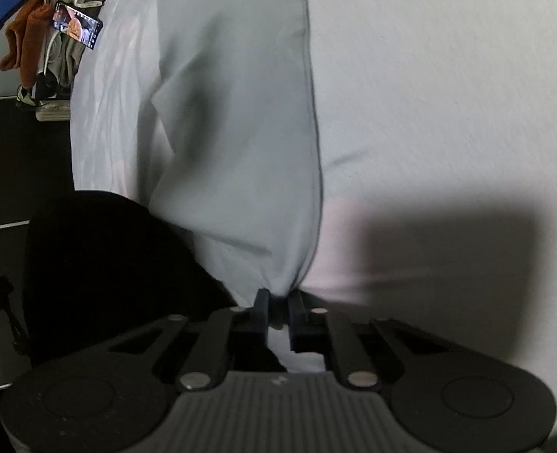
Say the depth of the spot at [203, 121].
approximately 0.145 m
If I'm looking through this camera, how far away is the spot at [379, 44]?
approximately 0.089 m
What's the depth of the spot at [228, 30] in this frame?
approximately 0.126 m
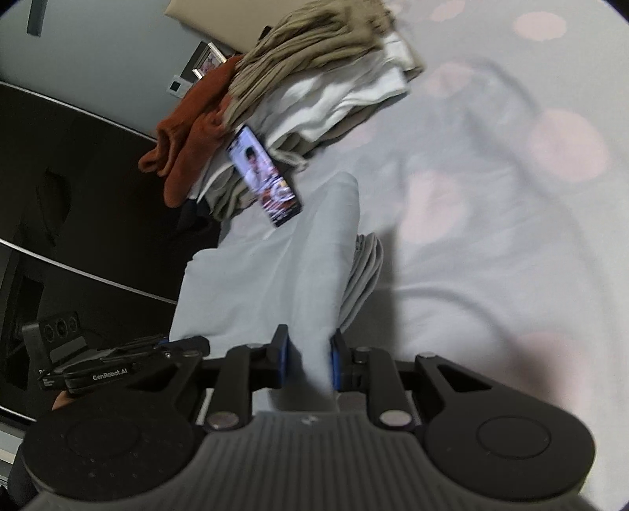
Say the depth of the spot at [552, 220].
approximately 0.159 m
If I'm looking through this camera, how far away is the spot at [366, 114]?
approximately 0.358 m
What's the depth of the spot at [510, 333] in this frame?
approximately 0.163 m
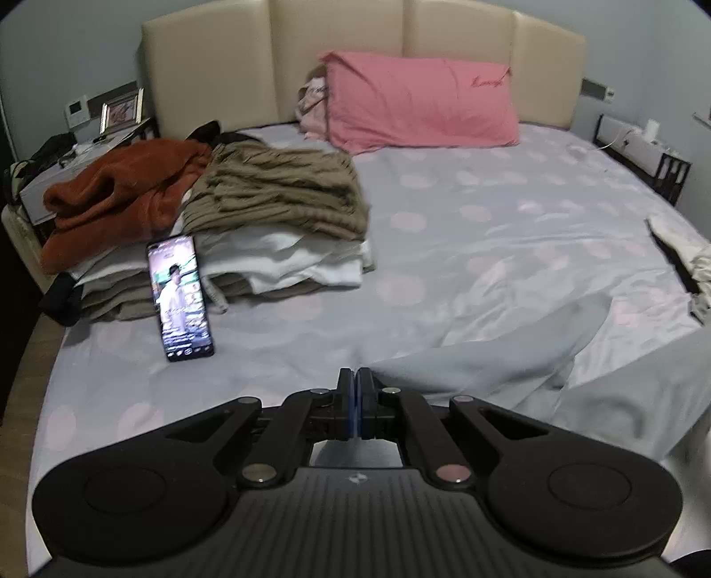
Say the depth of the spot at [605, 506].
approximately 0.040 m
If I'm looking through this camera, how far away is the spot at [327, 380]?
approximately 0.378 m
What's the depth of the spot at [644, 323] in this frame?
approximately 0.416 m
